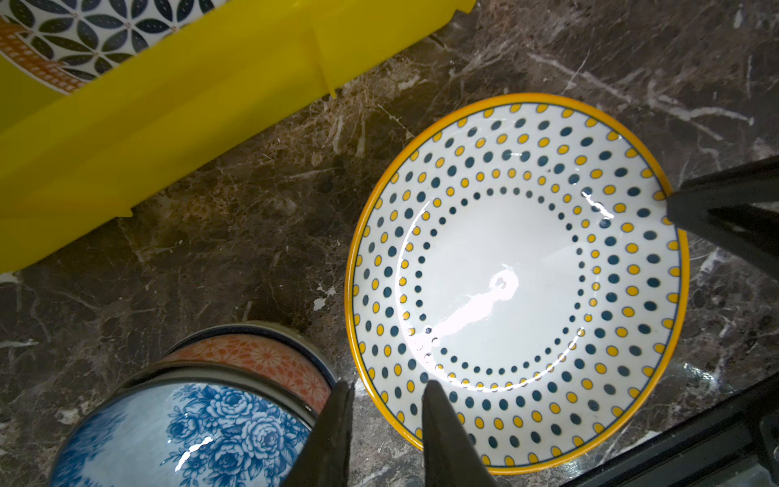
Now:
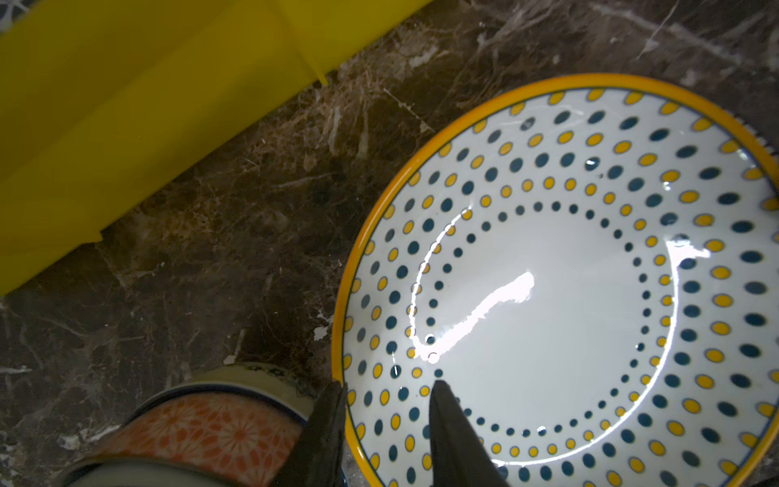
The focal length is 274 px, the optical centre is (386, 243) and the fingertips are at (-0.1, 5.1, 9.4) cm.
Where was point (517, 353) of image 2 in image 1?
[482, 314]
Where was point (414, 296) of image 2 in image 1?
[403, 269]
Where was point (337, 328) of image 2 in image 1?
[347, 293]
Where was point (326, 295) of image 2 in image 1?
[325, 270]
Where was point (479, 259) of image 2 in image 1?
[455, 236]
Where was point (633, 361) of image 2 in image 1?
[571, 317]
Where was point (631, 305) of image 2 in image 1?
[570, 273]
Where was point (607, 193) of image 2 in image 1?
[553, 184]
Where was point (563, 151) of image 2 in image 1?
[522, 149]
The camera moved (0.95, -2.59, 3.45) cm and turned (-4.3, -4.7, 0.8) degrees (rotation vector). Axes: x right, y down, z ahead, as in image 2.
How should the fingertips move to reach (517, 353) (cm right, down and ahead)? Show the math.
Same point in image 1: (482, 314)
Lens distortion: small
With the camera's turn undone = (482, 314) rotated by (4.3, 4.7, -0.8) degrees = (507, 293)
Parallax in y = 293 − 353 = -60 px
Pixels from centre = 293 − 243 = 50 px
Depth = (focal length × move down − pixels from centre × move ahead) ÷ parallax = (274 × (-2.59) − 50 × 3.45) ÷ (-60) = (-709.66 − 172.5) ÷ (-60) = -882.16 ÷ (-60) = 14.7 cm
Right of the camera ≈ 7.1 cm
Down from the camera ≈ 5.5 cm
From the fingertips = (right, down, depth) − fingertips = (7.1, 5.5, 14.7) − (-0.1, 5.1, 9.4) = (7.2, 0.4, 5.3) cm
If I closed now, would that point be between the fingertips? no
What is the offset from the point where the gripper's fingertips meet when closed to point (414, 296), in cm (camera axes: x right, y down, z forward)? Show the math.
Same point in image 1: (403, 269)
Lens distortion: small
With the camera's turn undone = (403, 269) rotated by (4.3, 4.7, -0.8) degrees = (426, 248)
Parallax in y = 248 − 296 = -48 px
Pixels from centre = 248 − 243 = 5 px
Depth = (focal length × move down − pixels from centre × move ahead) ÷ parallax = (274 × (-2.59) − 5 × 3.45) ÷ (-48) = (-709.66 − 17.25) ÷ (-48) = -726.91 ÷ (-48) = 15.1 cm
Right of the camera ≈ 1.6 cm
Down from the camera ≈ 2.7 cm
From the fingertips = (right, down, depth) − fingertips = (1.6, 2.7, 15.1) − (-0.1, 5.1, 9.4) = (1.7, -2.4, 5.7) cm
If I closed now, would that point be between the fingertips? no
